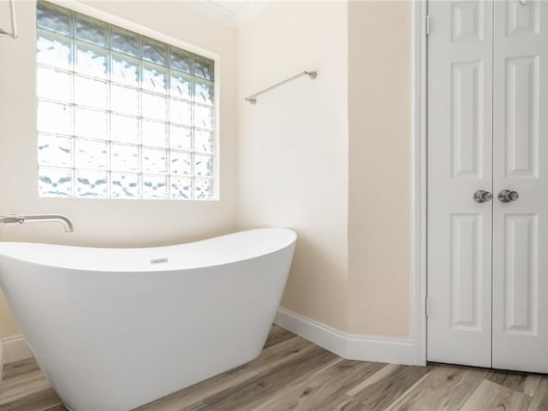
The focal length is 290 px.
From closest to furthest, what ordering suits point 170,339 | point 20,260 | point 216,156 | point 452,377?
1. point 20,260
2. point 170,339
3. point 452,377
4. point 216,156

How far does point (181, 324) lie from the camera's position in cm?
118

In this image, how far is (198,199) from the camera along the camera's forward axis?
7.77ft

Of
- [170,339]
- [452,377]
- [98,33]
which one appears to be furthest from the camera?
[98,33]

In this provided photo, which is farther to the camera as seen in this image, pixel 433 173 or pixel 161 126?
pixel 161 126

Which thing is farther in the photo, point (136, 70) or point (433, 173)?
point (136, 70)

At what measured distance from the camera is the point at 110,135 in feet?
6.50

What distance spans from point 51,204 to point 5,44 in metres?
0.87

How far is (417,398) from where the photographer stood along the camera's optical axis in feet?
4.24

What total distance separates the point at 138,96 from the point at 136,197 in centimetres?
73

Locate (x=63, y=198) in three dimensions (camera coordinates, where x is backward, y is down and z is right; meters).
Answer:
(-1.70, -0.04, -1.25)

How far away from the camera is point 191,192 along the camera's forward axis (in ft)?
7.83

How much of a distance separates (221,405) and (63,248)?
44.3 inches

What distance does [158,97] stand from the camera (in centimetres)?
221

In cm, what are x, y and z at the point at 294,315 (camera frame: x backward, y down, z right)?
(-197, 75, 14)

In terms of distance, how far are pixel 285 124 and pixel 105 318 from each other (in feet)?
5.24

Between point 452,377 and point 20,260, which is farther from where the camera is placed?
point 452,377

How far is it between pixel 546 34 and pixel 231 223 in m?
2.22

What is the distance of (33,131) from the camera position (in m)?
1.61

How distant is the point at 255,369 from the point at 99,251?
1104mm

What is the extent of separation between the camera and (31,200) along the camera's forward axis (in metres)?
1.59

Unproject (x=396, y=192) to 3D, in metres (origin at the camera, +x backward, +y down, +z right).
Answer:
(-1.60, -0.07, 0.66)

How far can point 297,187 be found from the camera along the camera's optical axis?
77.7 inches
